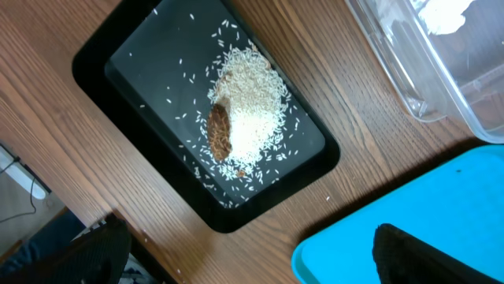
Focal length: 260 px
Q: What is the remaining forward travel for the fingers to reach the brown food scrap at (219, 127) in inches? Format: JSON
A: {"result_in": 7.9}
Q: How far must I translate sideways so my jaws align with the brown food scrap at (219, 127) in inches? Format: JSON Count left as positive.
A: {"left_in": 1.5}
